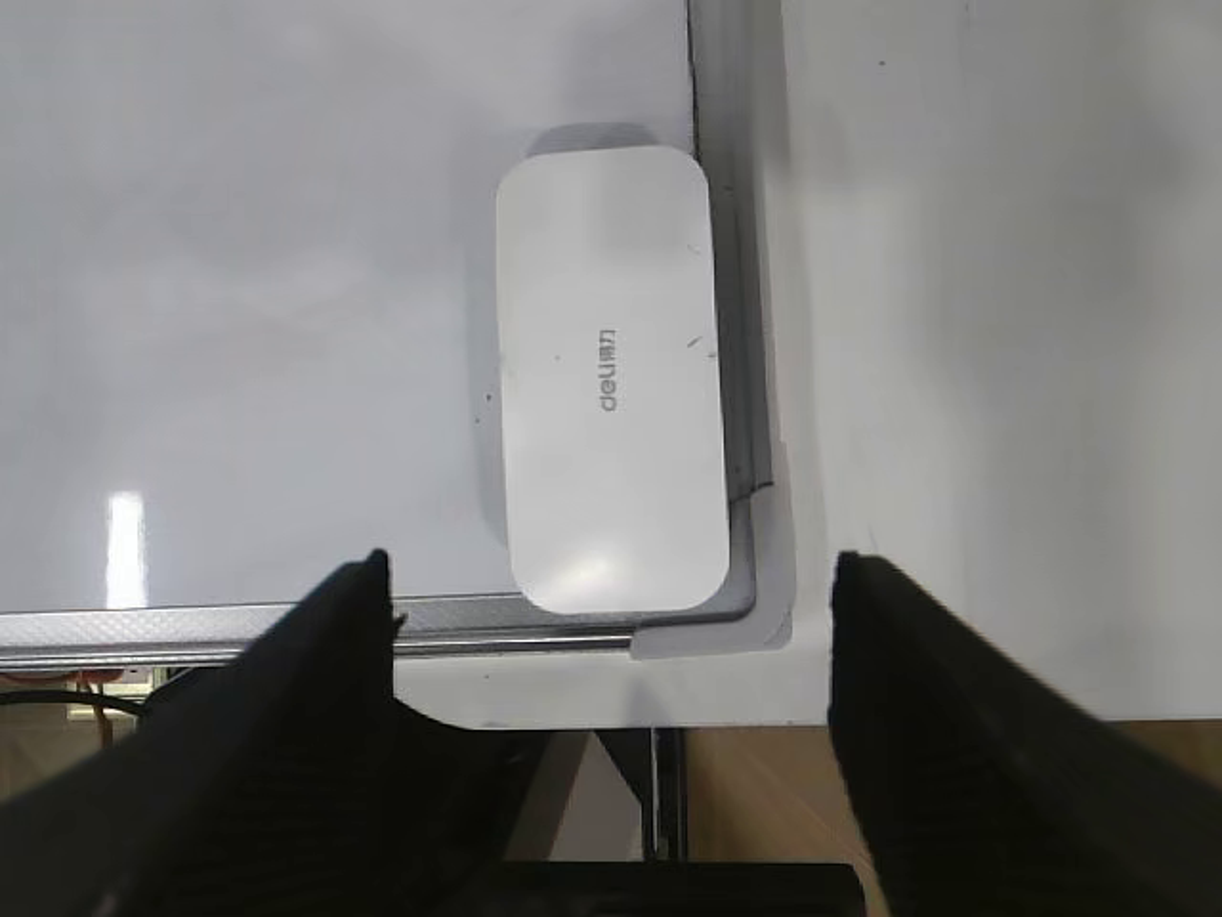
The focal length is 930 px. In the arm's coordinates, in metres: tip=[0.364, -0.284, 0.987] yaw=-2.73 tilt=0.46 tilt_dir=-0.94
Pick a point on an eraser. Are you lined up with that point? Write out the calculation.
Eraser: pixel (611, 440)
Where the gripper would land: (649, 522)
Offset right in the picture: about -0.011 m
Offset up in the picture: about 0.023 m
Picture right, in the arm's axes = (cos(yaw), sin(yaw)) = (cos(-2.73), sin(-2.73)) = (-0.916, -0.400)
Picture up, in the arm's axes = (-sin(yaw), cos(yaw)) = (0.400, -0.916)
Move = offset right * picture right + offset up * picture up = -0.011 * (-0.916, -0.400) + 0.023 * (0.400, -0.916) = (0.019, -0.017) m
New position = tip + move = (0.364, -0.284) + (0.019, -0.017) = (0.383, -0.301) m
Length of the move = sqrt(0.019^2 + (-0.017)^2) = 0.025 m
Lined up (within 0.02 m)? 0.025 >= 0.02, so no
